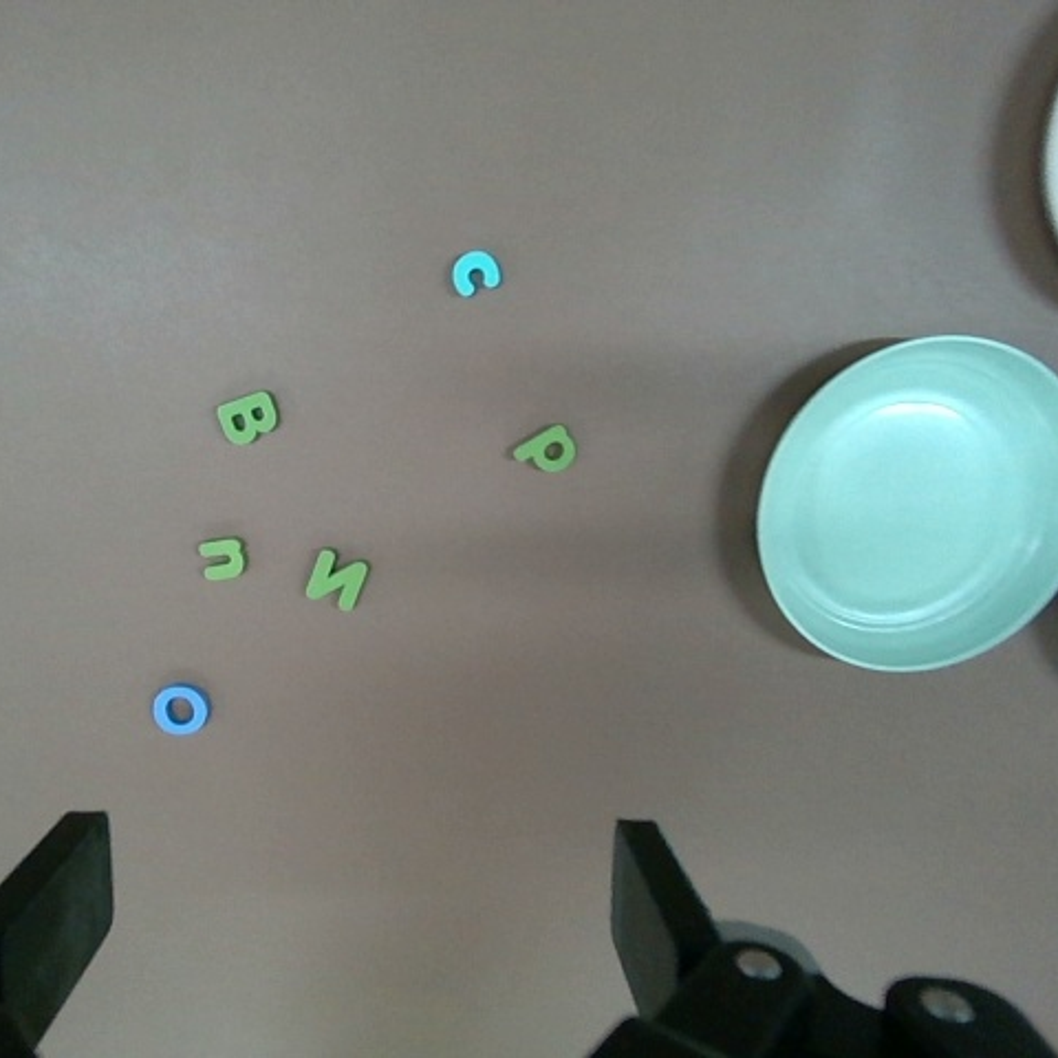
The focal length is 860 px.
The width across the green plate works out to one hundred ninety-seven millimetres.
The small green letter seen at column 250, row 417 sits four hundred eighty-two millimetres from the camera.
